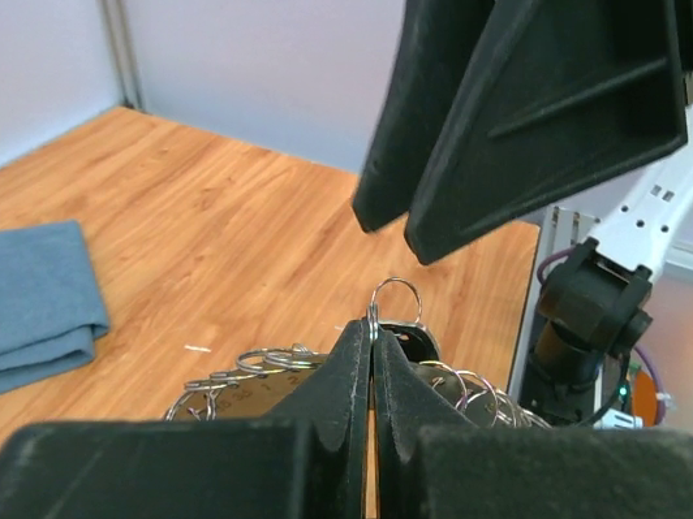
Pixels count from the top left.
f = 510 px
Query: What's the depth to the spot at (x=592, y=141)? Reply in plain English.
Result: Somewhere near 13.9 cm.
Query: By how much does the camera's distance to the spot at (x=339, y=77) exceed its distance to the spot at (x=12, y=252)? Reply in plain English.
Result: Close to 19.5 cm.
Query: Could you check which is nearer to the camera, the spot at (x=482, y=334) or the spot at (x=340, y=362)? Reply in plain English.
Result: Closer: the spot at (x=340, y=362)
